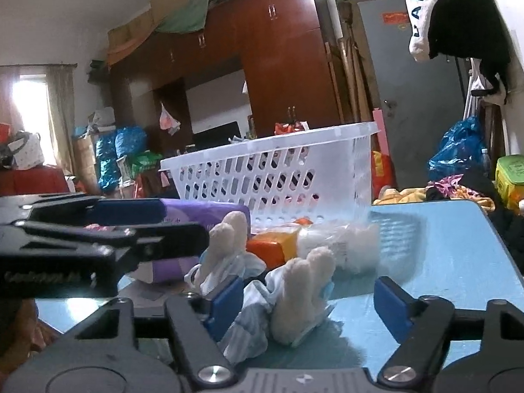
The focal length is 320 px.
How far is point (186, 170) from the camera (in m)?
0.39
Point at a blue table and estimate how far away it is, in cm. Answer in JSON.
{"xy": [440, 244], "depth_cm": 30.7}
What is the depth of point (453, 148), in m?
1.52
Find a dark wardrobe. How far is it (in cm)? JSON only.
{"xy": [250, 63], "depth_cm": 262.6}
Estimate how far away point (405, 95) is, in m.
2.62
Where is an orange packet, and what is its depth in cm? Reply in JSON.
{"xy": [273, 244], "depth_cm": 28.3}
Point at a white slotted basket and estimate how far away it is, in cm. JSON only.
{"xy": [279, 173], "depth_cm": 34.2}
